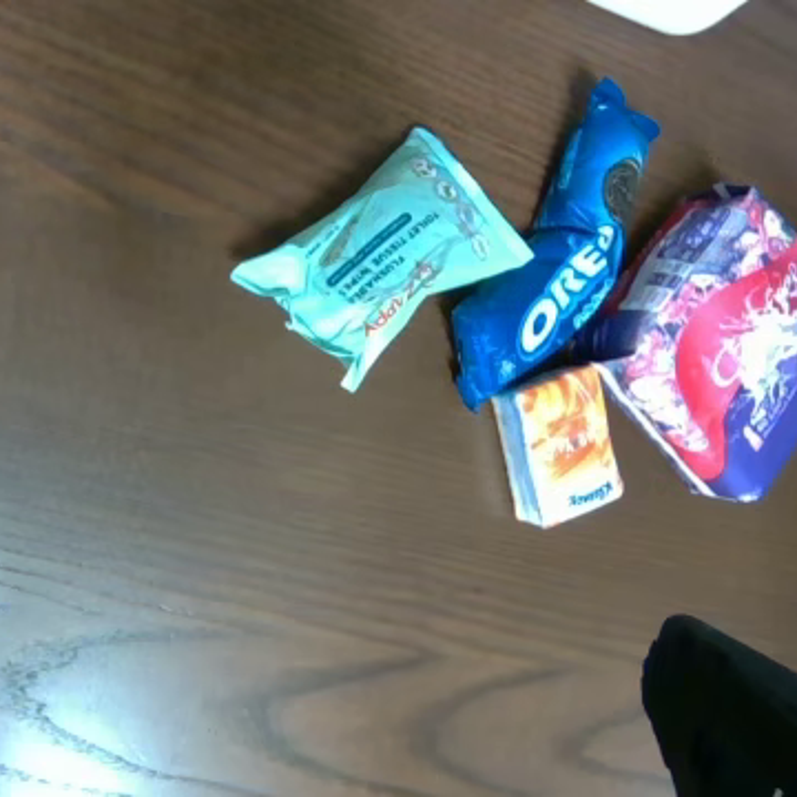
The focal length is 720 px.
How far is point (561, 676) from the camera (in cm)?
40.5
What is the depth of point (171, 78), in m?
0.327
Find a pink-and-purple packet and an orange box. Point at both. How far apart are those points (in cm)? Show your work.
Pink-and-purple packet: pixel (725, 344), depth ~ 35.2 cm
Orange box: pixel (563, 468), depth ~ 36.3 cm
Offset across the image ~ 9.8 cm
Depth offset = 36.3 - 35.2 = 1.1 cm
Straight-line distance = sqrt(offset across the image**2 + depth offset**2) = sqrt(9.8**2 + 1.1**2) = 9.9 cm
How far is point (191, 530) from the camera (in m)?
0.339
